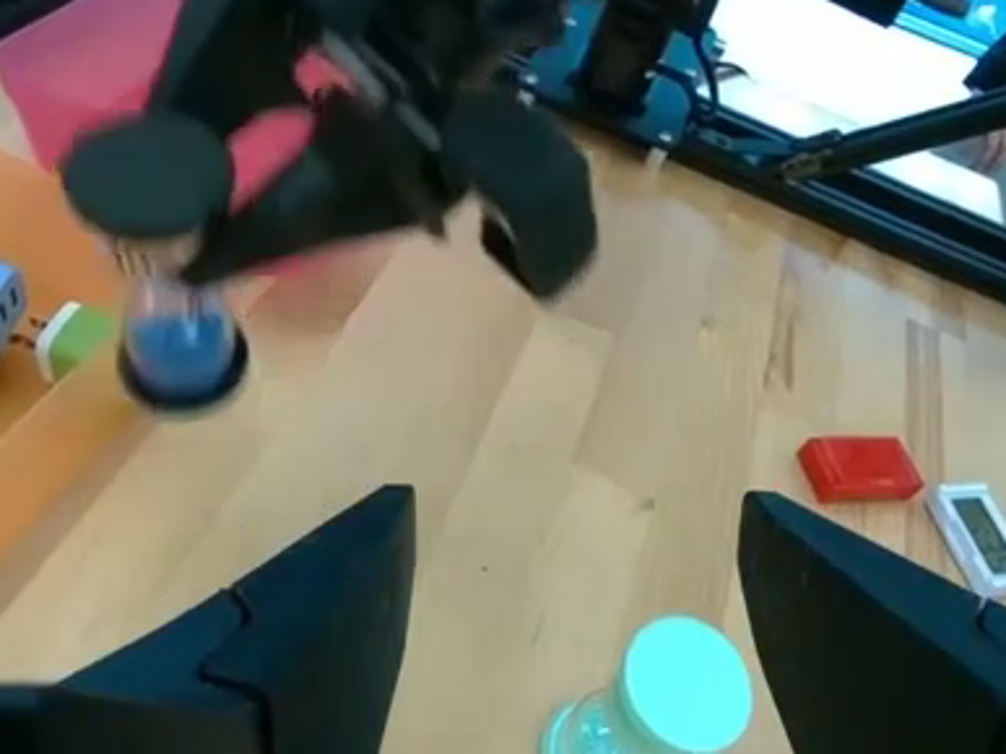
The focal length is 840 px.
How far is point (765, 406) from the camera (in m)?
0.50
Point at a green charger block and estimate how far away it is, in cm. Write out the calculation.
Location: (81, 318)
Endpoints: (40, 369), (99, 310)
Size in pixels = sqrt((99 - 40)**2 + (369 - 310)**2) = 83 px
Actual size ~ 3.6 cm
Depth = focal length * actual size / size in pixels = 840 * 3.6 / 83 = 36.4 cm
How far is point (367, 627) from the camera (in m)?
0.08
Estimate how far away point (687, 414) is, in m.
0.48
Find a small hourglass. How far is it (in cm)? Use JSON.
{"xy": [671, 711], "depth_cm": 26.4}
